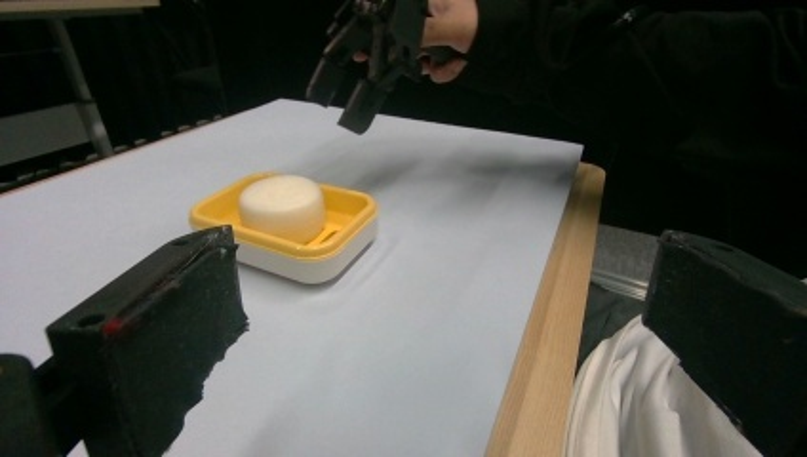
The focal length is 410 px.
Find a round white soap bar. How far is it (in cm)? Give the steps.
Position in the image: (280, 206)
Edges: (241, 194), (324, 215)
Apparent size = √((324 - 241)² + (215 - 194)²) = 86 px
Real size ≈ 6.4 cm
Depth = focal length · real size / apparent size = 410 · 6.4 / 86 = 30.5 cm
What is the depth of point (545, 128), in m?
0.681
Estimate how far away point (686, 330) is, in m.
0.082
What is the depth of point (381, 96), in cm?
32.7
